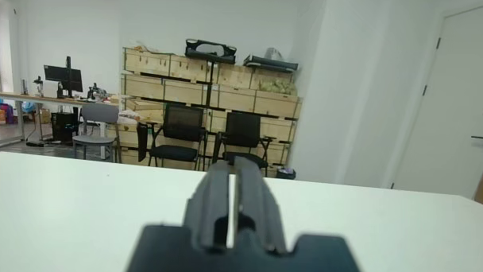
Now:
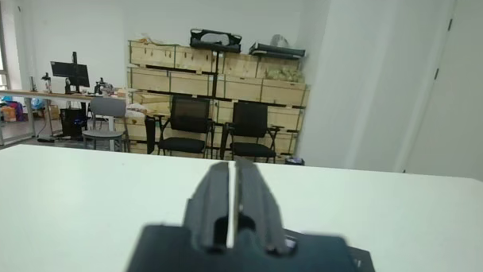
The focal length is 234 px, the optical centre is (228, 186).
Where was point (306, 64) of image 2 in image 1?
[298, 77]
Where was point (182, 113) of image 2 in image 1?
[175, 121]
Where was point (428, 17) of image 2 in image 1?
[417, 36]
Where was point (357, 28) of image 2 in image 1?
[348, 44]
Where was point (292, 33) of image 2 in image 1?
[286, 47]
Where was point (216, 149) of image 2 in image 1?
[208, 158]
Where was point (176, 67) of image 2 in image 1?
[171, 75]
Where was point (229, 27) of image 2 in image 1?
[224, 39]
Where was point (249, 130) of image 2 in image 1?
[241, 139]
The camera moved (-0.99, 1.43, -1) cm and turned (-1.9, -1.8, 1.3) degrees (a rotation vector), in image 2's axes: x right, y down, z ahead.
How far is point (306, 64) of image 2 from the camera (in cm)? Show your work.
In image 1: (298, 77)
Lens distortion: small
Without the rotation = (298, 77) rotated by (1.9, 1.8, -1.3) degrees = (305, 65)
Shift in x = 305 - 306 = -1 px, too small to triangulate
Estimated depth ≈ 285.9 cm
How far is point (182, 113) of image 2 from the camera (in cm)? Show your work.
In image 1: (175, 121)
Lens distortion: small
Without the rotation = (175, 121) rotated by (1.9, 1.8, -1.3) degrees = (181, 114)
Shift in x = 181 - 182 = -1 px, too small to triangulate
Estimated depth ≈ 246.2 cm
